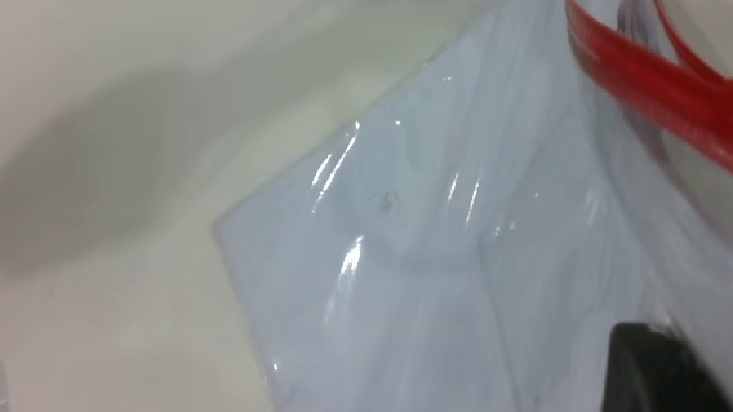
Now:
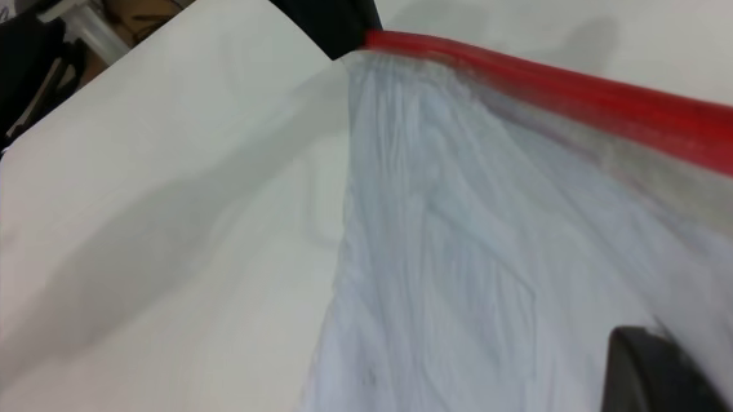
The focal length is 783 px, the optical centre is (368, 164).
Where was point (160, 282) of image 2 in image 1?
[143, 115]
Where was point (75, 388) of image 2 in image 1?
[48, 229]
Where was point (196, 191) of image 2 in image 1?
[183, 11]
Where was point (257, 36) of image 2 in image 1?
out of view
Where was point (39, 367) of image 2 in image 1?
[6, 204]
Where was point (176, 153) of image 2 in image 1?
out of view
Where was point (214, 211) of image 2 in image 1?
[206, 34]
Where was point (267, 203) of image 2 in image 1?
[270, 27]
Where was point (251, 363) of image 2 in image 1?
[253, 212]
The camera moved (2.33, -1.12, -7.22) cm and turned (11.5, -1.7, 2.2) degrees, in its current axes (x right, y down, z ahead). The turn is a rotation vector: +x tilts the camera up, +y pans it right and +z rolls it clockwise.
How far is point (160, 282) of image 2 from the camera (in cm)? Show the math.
Match in image 1: (143, 115)
Lens distortion: small
With the camera's turn undone = (143, 115) rotated by (-11.5, 1.7, -2.2) degrees = (167, 281)
Disparity in x = 167 − 160 = 7 px, too small to triangulate
Depth by eye ≈ 51.9 cm
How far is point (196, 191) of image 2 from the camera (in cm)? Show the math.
Match in image 1: (183, 11)
Lens distortion: small
With the camera's turn undone = (183, 11) rotated by (-11.5, 1.7, -2.2) degrees = (208, 177)
Disparity in y = 177 − 191 = -14 px
Pixels from centre = 177 − 164 = 13 px
Depth = (focal length × move down − pixels from centre × move ahead) ÷ disparity = (783 × (-1.12) − 13 × (-7.22)) ÷ (-14) = (-876.96 − (-93.86)) ÷ (-14) = -783.1 ÷ (-14) = 55.9 cm
